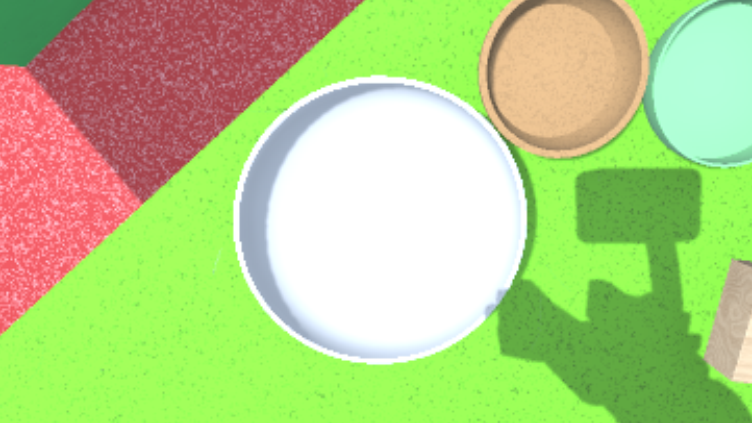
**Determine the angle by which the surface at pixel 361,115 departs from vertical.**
54 deg.

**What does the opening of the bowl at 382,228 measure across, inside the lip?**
5.8 inches.

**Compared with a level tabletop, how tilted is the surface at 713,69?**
0 deg.

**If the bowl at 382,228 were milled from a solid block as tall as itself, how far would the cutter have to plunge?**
1.5 inches.

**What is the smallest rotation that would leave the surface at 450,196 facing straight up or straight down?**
2 deg.

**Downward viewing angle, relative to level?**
79 deg.

